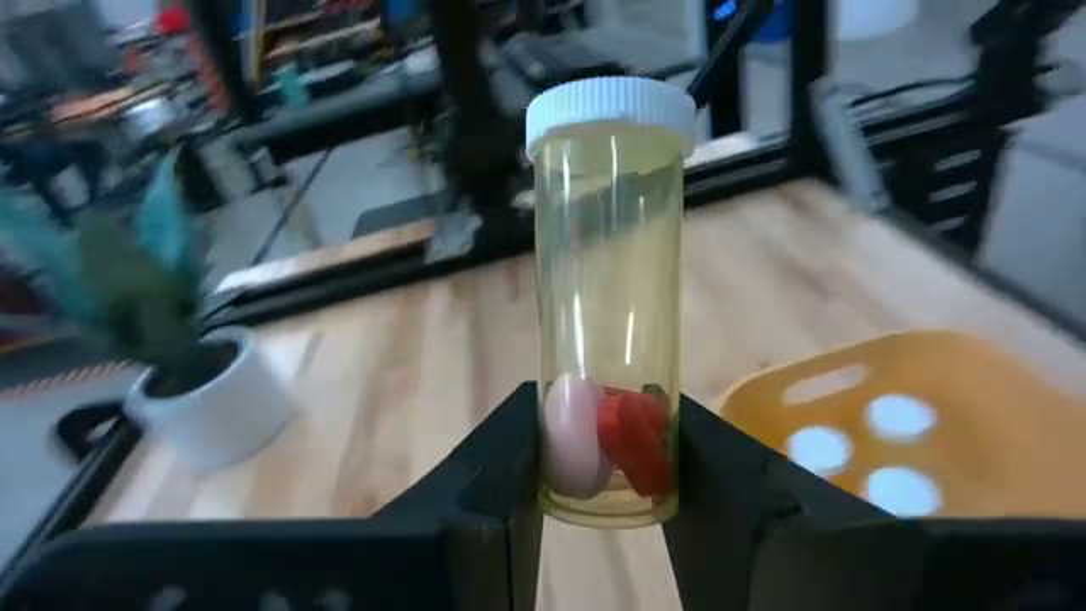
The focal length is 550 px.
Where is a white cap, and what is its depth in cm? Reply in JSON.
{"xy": [638, 100], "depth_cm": 7.3}
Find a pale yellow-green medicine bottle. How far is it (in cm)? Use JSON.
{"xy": [608, 134], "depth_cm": 7.6}
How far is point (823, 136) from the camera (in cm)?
57.8
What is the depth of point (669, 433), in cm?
8.5
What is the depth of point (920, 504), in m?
0.225
